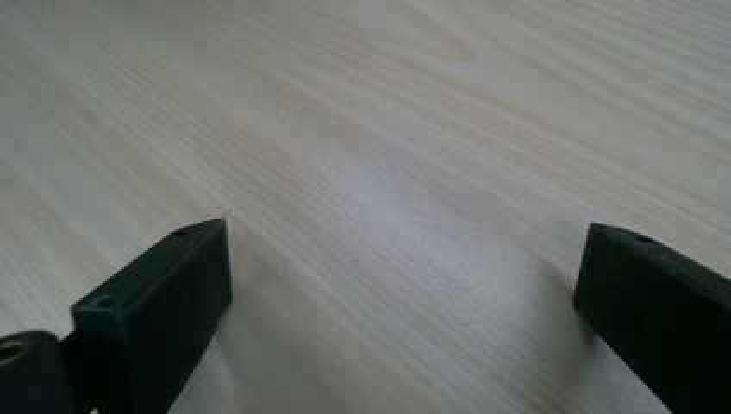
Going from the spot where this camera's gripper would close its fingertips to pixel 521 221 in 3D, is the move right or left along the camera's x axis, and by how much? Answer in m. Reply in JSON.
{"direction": "right", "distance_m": 0.037}

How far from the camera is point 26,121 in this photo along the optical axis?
12.7cm

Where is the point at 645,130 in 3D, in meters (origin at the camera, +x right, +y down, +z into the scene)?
(0.094, -0.026, 0.125)

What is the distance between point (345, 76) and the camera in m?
0.136

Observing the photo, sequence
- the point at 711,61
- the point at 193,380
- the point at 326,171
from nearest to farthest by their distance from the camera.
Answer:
1. the point at 193,380
2. the point at 326,171
3. the point at 711,61

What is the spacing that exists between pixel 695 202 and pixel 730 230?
11 millimetres

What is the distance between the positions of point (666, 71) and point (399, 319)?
136 millimetres

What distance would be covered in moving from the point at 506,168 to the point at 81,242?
12.8 cm

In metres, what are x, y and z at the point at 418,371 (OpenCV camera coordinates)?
(0.013, 0.040, 0.091)

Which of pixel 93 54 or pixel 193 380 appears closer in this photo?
pixel 193 380

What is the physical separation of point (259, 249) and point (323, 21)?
0.098 m

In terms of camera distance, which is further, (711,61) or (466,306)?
(711,61)

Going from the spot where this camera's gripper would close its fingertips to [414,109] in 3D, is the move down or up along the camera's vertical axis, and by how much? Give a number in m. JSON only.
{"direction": "up", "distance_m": 0.040}

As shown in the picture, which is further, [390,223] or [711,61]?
[711,61]

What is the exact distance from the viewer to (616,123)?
12.6 centimetres

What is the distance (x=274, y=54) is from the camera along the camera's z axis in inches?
5.58

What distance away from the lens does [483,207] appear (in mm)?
112

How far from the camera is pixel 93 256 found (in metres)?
0.105

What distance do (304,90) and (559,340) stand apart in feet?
0.362

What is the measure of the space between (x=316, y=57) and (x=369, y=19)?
0.097 feet

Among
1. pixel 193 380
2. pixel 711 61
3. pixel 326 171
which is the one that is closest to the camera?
pixel 193 380

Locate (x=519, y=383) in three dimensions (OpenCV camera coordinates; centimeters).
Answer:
(3.7, 4.3, 9.0)

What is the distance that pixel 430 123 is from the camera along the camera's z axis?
12.6 centimetres

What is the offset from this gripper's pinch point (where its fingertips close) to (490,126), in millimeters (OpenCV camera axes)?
(33, -33, 13)

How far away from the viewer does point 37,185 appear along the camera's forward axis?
116mm

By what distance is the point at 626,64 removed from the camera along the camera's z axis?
0.139 meters

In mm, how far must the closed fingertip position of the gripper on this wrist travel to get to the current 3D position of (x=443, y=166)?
26
